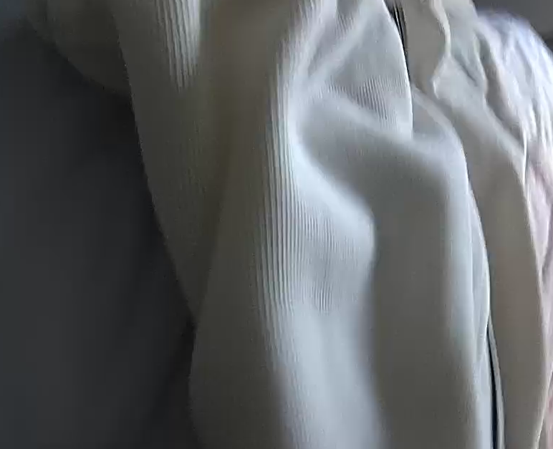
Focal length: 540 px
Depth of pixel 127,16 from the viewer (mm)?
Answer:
That's 125 mm.
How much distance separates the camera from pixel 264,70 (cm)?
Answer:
I'd estimate 13.0 cm.
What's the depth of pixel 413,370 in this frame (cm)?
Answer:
It's roughly 15.0 cm from the lens.
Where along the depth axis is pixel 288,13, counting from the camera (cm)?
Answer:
Roughly 13.1 cm from the viewpoint.
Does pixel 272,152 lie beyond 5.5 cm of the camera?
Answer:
Yes
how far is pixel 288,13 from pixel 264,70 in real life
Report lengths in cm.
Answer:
About 1.8 cm, straight-line.
